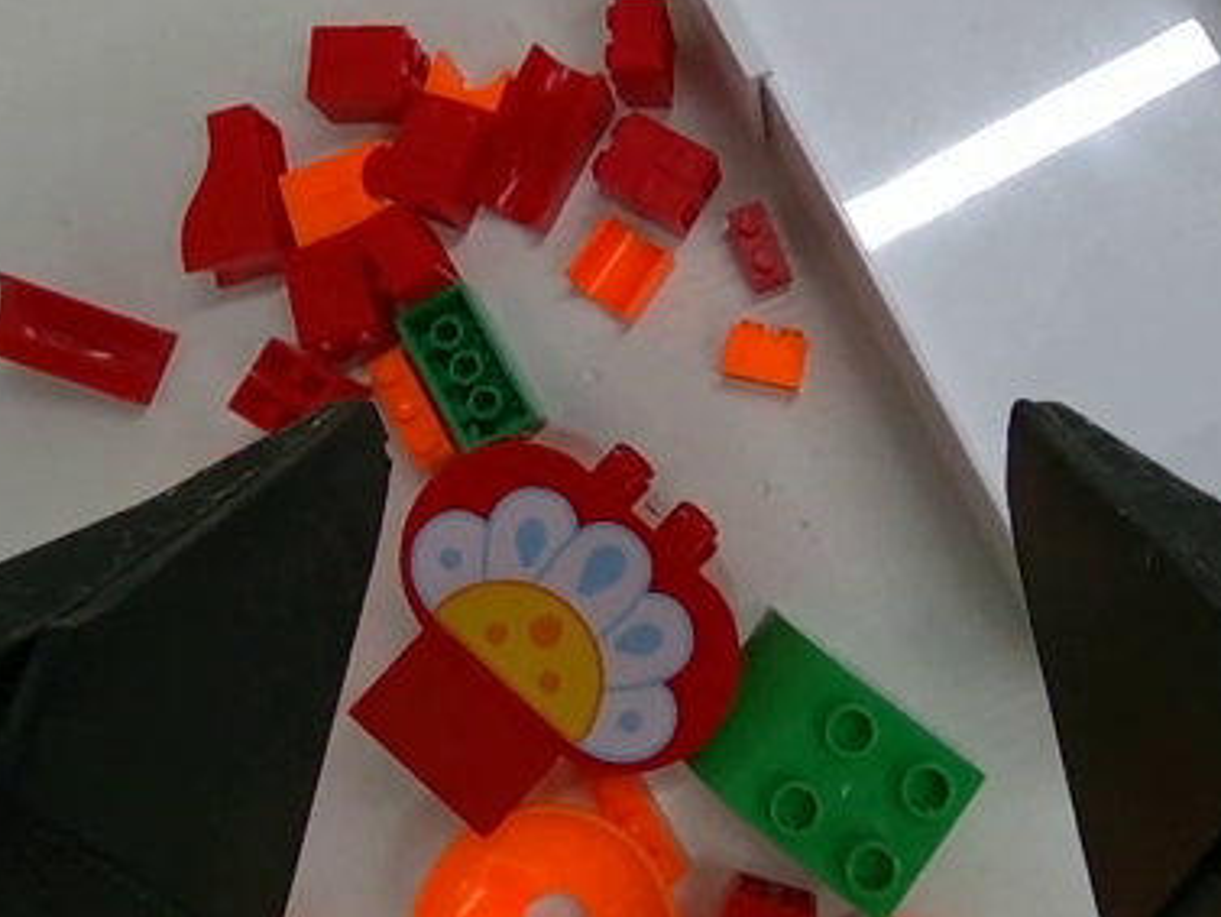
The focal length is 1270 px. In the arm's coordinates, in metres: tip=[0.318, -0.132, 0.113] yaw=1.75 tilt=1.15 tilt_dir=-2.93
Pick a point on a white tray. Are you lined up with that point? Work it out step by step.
White tray: pixel (1125, 144)
Spot straight below the gripper: (742, 504)
Offset right in the picture ≈ 0.079 m
Offset up in the picture ≈ 0.069 m
Picture right, in the arm's axes = (cos(yaw), sin(yaw)) = (cos(1.75), sin(1.75)) = (-0.178, 0.984)
Picture up, in the arm's axes = (-sin(yaw), cos(yaw)) = (-0.984, -0.178)
Move = offset right * picture right + offset up * picture up = 0.079 * (-0.178, 0.984) + 0.069 * (-0.984, -0.178) = (-0.082, 0.065) m
Goal = tip + move = (0.318, -0.132) + (-0.082, 0.065) = (0.236, -0.067) m
Distance to move = sqrt((-0.082)^2 + 0.065^2) = 0.105 m
Lined up (within 0.02 m)? 0.105 >= 0.02, so no
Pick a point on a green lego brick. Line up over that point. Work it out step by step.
Green lego brick: pixel (850, 789)
Spot straight below the gripper: (742, 504)
Offset right in the picture ≈ 0.019 m
Offset up in the picture ≈ -0.050 m
Picture right, in the arm's axes = (cos(yaw), sin(yaw)) = (cos(1.75), sin(1.75)) = (-0.178, 0.984)
Picture up, in the arm's axes = (-sin(yaw), cos(yaw)) = (-0.984, -0.178)
Move = offset right * picture right + offset up * picture up = 0.019 * (-0.178, 0.984) + (-0.050) * (-0.984, -0.178) = (0.046, 0.028) m
Goal = tip + move = (0.318, -0.132) + (0.046, 0.028) = (0.364, -0.104) m
Distance to move = sqrt(0.046^2 + 0.028^2) = 0.054 m
Lined up before the move (within 0.02 m)? 0.054 >= 0.02, so no
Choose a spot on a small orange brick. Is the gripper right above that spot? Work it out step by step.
Small orange brick: pixel (765, 354)
Spot straight below the gripper: (742, 504)
Offset right in the picture ≈ 0.006 m
Offset up in the picture ≈ 0.027 m
Picture right, in the arm's axes = (cos(yaw), sin(yaw)) = (cos(1.75), sin(1.75)) = (-0.178, 0.984)
Picture up, in the arm's axes = (-sin(yaw), cos(yaw)) = (-0.984, -0.178)
Move = offset right * picture right + offset up * picture up = 0.006 * (-0.178, 0.984) + 0.027 * (-0.984, -0.178) = (-0.028, 0.001) m
Goal = tip + move = (0.318, -0.132) + (-0.028, 0.001) = (0.290, -0.131) m
Distance to move = sqrt((-0.028)^2 + 0.001^2) = 0.028 m
Lined up (within 0.02 m)? 0.028 >= 0.02, so no
